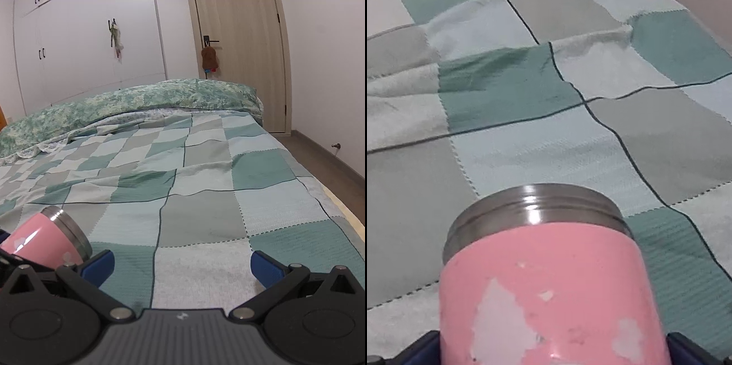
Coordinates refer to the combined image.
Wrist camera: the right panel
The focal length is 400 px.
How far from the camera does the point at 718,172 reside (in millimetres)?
262

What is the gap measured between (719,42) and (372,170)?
363mm

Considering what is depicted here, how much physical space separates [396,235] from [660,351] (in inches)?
5.76

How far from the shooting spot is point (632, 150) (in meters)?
0.26

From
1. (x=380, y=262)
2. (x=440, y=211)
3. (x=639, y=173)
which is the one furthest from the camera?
(x=639, y=173)

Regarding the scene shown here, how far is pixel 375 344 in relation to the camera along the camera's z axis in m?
0.16

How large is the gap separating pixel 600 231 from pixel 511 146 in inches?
5.35

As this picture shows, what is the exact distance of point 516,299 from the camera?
0.11 meters

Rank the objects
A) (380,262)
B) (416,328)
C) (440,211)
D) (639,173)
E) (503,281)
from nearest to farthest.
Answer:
(503,281) < (416,328) < (380,262) < (440,211) < (639,173)

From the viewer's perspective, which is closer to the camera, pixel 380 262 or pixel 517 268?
pixel 517 268

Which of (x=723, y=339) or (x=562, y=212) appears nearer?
(x=562, y=212)

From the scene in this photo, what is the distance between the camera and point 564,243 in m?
0.12

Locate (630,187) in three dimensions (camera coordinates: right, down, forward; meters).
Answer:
(0.049, 0.003, 0.243)

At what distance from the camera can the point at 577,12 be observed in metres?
0.38

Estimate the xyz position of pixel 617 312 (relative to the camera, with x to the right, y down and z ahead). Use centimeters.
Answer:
(2.0, 3.7, 11.1)

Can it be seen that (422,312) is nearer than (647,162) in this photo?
Yes

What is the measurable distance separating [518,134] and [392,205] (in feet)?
0.31

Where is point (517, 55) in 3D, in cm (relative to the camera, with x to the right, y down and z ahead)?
(-2.6, -10.3, 31.4)

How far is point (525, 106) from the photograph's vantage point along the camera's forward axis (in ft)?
0.92

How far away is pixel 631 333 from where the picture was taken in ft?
0.35

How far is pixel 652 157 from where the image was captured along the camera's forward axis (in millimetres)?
262

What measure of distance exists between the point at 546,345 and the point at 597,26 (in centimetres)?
33.6

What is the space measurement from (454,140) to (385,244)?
84mm
